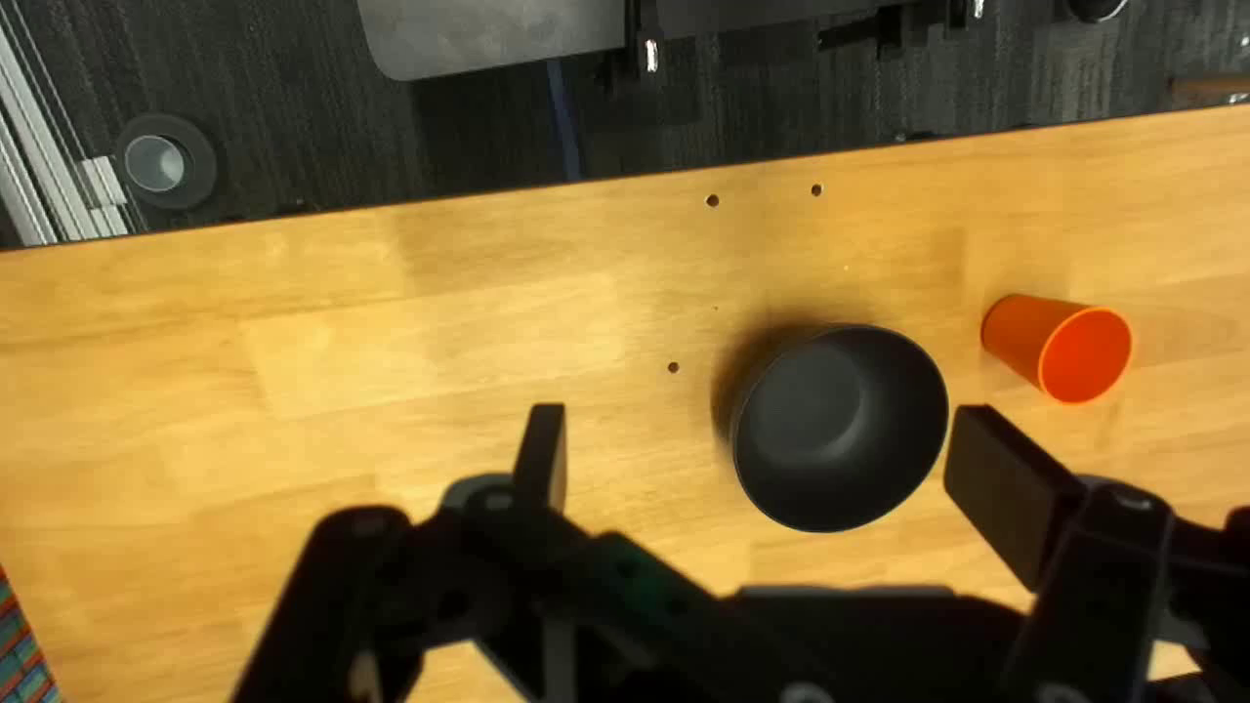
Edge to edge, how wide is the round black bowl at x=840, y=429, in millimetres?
about 173mm
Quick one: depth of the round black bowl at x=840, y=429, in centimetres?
about 60.5cm
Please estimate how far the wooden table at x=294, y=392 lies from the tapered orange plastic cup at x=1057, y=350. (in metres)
about 0.608m
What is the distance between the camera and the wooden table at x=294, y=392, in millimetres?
about 527mm
